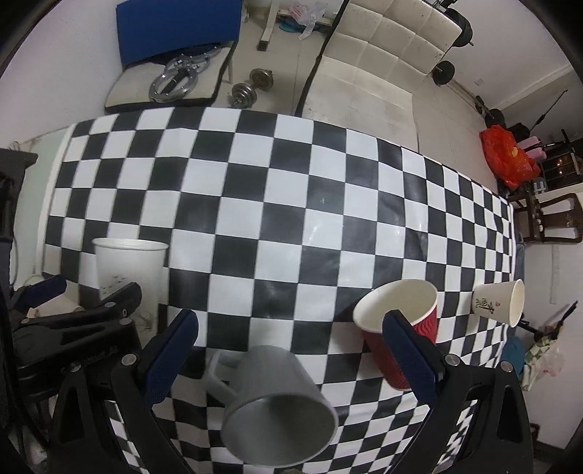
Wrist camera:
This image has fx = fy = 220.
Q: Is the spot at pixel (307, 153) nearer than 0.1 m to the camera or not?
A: No
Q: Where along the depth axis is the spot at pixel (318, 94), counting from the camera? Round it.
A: About 60 cm
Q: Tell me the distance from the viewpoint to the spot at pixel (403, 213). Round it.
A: About 27 cm
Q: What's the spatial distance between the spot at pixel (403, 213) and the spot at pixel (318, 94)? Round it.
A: About 56 cm
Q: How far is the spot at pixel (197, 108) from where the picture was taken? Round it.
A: About 23 cm
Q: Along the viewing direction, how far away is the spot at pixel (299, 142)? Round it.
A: About 25 cm
